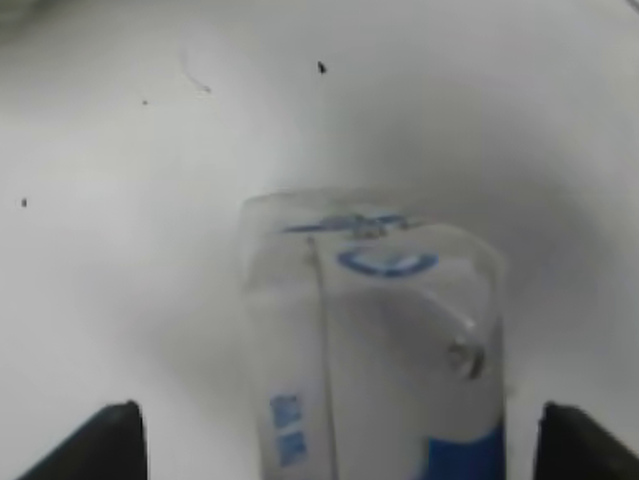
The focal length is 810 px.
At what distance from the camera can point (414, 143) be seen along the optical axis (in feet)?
0.70

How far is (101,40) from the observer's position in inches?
8.02

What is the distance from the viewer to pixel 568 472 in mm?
103

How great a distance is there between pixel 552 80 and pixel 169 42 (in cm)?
9.9

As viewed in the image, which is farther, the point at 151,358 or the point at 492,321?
the point at 151,358

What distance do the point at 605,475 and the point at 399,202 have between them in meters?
0.13

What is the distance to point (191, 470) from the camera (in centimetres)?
21.9

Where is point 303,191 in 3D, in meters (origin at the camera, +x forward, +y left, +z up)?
(0.212, 0.004, 0.013)

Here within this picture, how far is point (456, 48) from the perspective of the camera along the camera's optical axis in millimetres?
211

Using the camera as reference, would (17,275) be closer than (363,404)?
No

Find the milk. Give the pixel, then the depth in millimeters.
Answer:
(373, 422), 108 millimeters

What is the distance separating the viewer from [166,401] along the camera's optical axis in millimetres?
216

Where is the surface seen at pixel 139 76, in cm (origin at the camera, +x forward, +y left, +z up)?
(20.5, 4.5, 4.1)

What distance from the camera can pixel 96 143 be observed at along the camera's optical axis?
20.6 centimetres

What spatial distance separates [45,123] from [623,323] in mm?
162

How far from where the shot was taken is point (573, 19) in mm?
212
